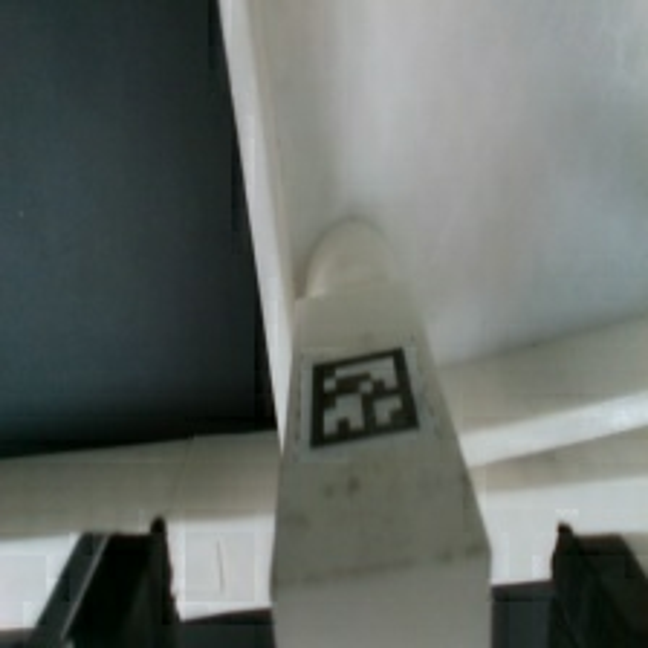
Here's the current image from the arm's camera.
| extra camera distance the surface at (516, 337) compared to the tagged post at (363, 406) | 7.1cm |
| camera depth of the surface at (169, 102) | 14.6cm |
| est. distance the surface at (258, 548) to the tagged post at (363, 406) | 7.4cm |
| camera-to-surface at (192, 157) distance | 15.0cm |
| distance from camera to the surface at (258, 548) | 14.8cm |
